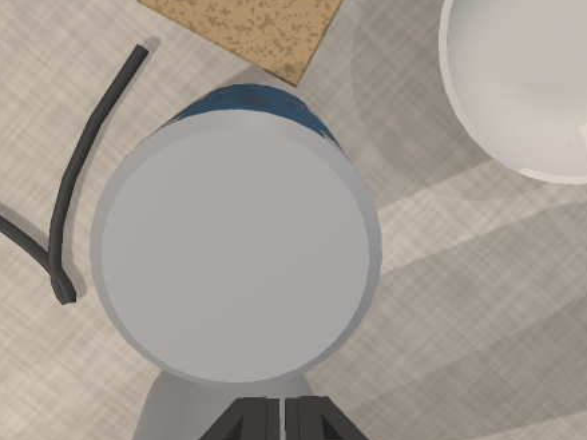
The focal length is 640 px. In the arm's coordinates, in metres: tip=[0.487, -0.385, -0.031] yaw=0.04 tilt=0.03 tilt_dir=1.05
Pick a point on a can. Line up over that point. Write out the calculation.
Can: at (237, 241)
Going straight down, the gripper lands at: (277, 275)
Gap right in the image ≈ -0.010 m
Gap up in the image ≈ 0.008 m
Image right, in the arm's axes = (cos(yaw), sin(yaw)) = (cos(0.04), sin(0.04)) = (0.999, 0.040)
Image up, in the arm's axes = (-sin(yaw), cos(yaw)) = (-0.040, 0.999)
Move = gap right × image right + gap up × image up = -0.010 × (0.999, 0.040) + 0.008 × (-0.040, 0.999) = (-0.010, 0.008) m
Target = tip + move = (0.487, -0.385) + (-0.010, 0.008) = (0.477, -0.377) m
Length of the move = √((-0.010)² + 0.008²) = 0.013 m
Lined up before moving (within 0.02 m)? 0.013 < 0.02, so yes
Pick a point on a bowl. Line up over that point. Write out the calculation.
Bowl: at (584, 30)
Going straight down, the gripper lands at: (277, 275)
Gap right in the image ≈ 0.125 m
Gap up in the image ≈ 0.061 m
Image right, in the arm's axes = (cos(yaw), sin(yaw)) = (cos(0.04), sin(0.04)) = (0.999, 0.040)
Image up, in the arm's axes = (-sin(yaw), cos(yaw)) = (-0.040, 0.999)
Move = gap right × image right + gap up × image up = 0.125 × (0.999, 0.040) + 0.061 × (-0.040, 0.999) = (0.122, 0.066) m
Target = tip + move = (0.487, -0.385) + (0.122, 0.066) = (0.609, -0.319) m
Length of the move = √(0.122² + 0.066²) = 0.139 m
Lined up before moving (within 0.02 m)? 0.139 ≥ 0.02, so no
